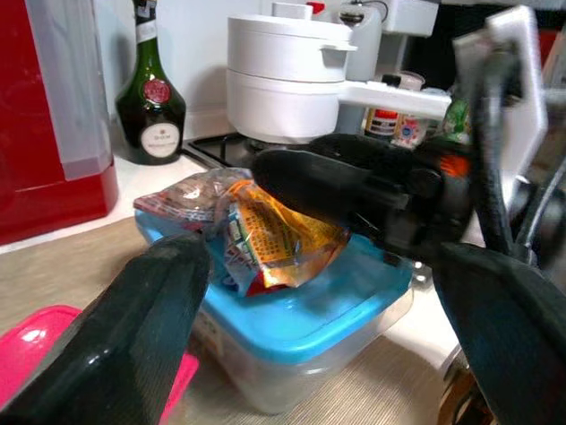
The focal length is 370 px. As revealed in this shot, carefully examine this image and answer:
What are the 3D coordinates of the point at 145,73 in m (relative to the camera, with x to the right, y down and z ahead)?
(-0.191, -0.192, 0.507)

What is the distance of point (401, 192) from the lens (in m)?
0.15

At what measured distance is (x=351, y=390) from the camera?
0.25m

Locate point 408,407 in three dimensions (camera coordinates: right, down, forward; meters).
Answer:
(0.085, 0.131, 0.242)

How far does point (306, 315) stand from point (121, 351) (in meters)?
0.15

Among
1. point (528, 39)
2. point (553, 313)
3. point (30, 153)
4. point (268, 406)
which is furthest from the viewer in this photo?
point (30, 153)

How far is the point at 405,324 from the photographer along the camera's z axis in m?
0.32

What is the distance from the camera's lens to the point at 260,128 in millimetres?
550

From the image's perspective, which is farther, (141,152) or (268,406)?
(141,152)

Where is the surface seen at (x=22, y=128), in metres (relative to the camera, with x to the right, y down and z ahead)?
(-0.236, -0.076, 0.329)

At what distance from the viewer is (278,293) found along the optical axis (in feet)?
0.68

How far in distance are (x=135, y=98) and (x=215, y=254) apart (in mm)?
379

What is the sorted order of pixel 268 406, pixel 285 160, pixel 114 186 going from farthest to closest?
pixel 114 186 > pixel 268 406 > pixel 285 160

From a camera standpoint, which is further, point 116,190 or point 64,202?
point 116,190

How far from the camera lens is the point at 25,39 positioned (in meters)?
0.30

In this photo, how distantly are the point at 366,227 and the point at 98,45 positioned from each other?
371 millimetres

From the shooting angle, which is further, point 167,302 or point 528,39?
point 528,39

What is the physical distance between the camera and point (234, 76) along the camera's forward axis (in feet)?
1.77

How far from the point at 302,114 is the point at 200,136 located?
0.24 meters

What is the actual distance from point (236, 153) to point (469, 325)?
55.3cm

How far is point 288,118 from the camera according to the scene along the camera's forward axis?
537mm

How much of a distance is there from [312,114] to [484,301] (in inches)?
19.61

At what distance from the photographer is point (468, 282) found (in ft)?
0.27
